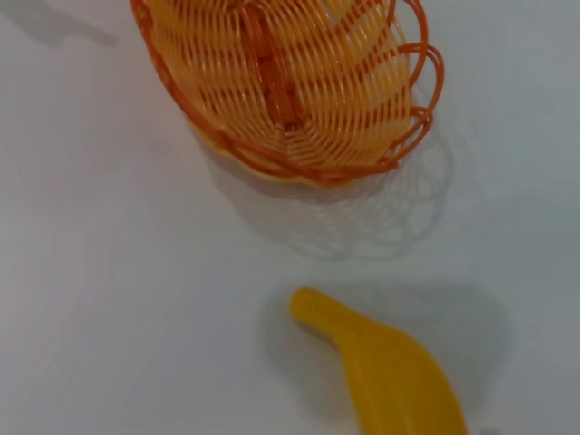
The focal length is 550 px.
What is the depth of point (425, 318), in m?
0.233
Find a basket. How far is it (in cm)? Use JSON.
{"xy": [293, 86], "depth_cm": 27.0}
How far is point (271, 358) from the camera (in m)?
0.215
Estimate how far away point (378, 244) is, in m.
0.243
